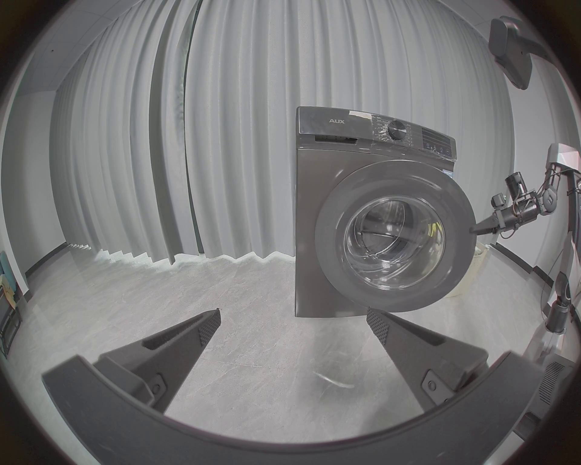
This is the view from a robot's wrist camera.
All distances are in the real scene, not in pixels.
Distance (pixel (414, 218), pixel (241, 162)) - 98.0 cm
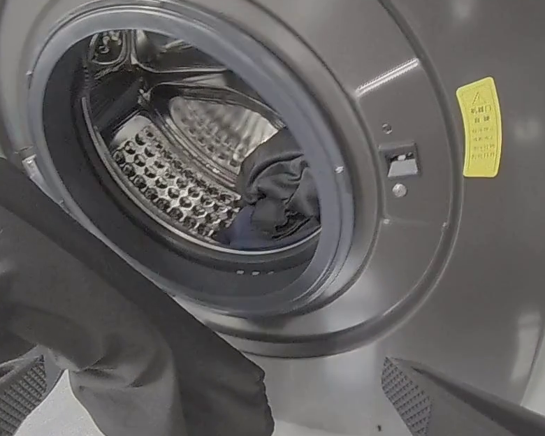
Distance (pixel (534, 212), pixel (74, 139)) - 40.8 cm
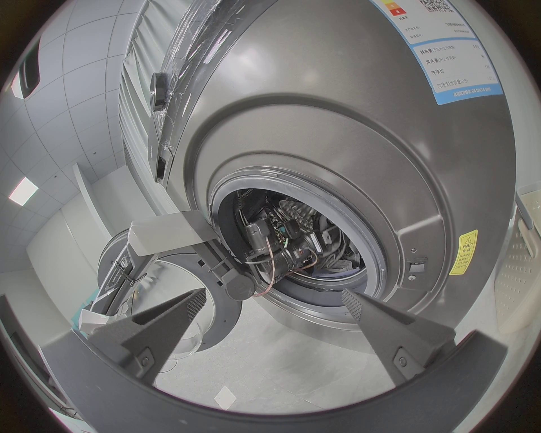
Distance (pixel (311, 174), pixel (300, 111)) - 5.4 cm
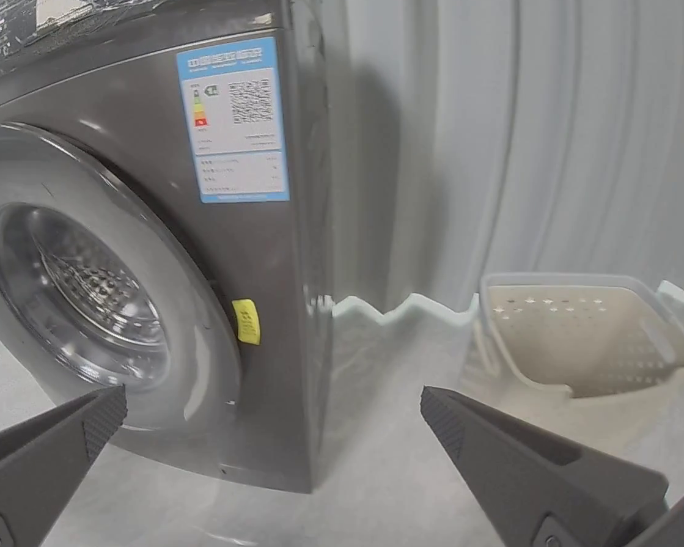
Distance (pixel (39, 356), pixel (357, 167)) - 79.9 cm
